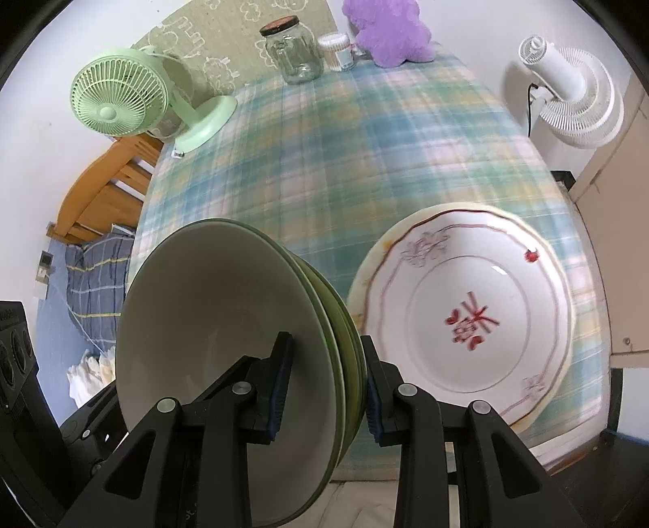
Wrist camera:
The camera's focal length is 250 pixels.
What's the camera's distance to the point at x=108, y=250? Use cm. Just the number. 75
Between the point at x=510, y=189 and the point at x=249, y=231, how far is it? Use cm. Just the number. 29
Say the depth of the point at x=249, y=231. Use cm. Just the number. 8
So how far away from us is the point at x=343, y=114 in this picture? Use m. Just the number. 0.31
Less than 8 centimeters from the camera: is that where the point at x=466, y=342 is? nope
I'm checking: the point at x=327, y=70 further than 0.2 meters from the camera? yep
